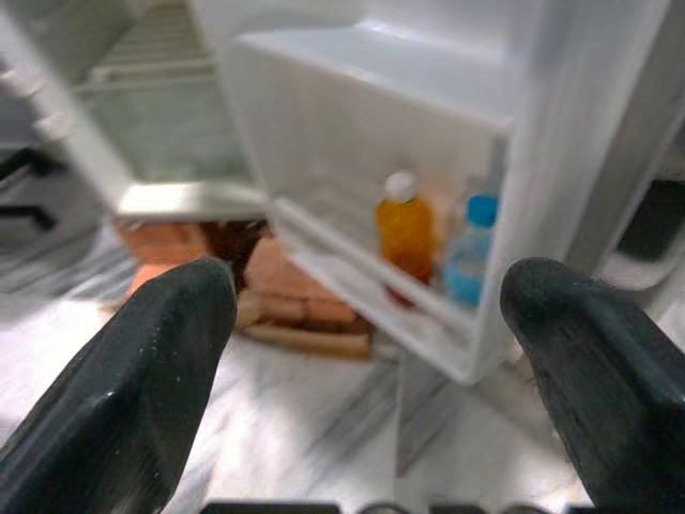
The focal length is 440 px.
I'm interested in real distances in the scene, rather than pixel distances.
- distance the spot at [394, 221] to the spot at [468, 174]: 10.4 centimeters
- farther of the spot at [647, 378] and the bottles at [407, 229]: The bottles at [407, 229]
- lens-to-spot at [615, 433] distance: 6.6 centimeters
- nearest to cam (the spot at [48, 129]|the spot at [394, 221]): The spot at [394, 221]
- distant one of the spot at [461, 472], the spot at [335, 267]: The spot at [461, 472]
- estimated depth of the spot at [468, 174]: 39.3 centimeters
